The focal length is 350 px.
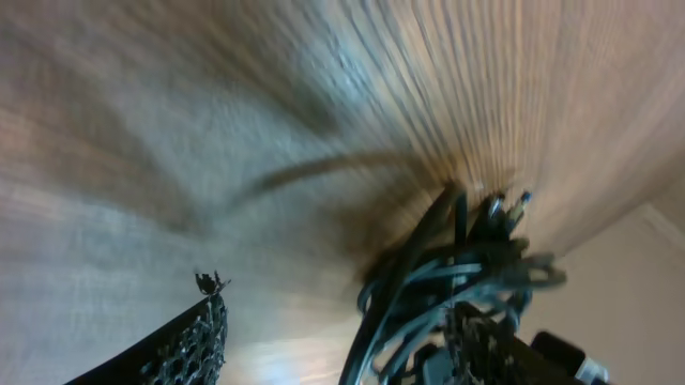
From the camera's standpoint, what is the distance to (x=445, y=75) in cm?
9.4

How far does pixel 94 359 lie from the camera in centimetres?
12.1

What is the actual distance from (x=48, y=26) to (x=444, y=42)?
76mm

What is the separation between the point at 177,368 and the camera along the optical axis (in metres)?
0.07

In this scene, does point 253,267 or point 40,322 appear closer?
point 40,322

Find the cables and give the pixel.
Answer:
(450, 279)

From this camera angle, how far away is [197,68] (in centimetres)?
6.0

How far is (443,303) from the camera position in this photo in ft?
0.58

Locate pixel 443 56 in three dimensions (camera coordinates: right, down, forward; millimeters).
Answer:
(25, -35, 87)

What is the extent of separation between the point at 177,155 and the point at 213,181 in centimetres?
1.2

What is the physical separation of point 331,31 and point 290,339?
20.3cm

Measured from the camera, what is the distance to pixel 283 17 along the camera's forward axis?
2.38 inches

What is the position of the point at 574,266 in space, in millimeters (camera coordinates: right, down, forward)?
(511, 162, 761)

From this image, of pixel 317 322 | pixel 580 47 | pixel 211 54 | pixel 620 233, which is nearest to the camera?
pixel 211 54

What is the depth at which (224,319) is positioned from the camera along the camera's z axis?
9.6 cm

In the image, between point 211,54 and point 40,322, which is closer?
point 211,54

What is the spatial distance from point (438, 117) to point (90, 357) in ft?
0.47

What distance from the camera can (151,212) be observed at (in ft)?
0.27
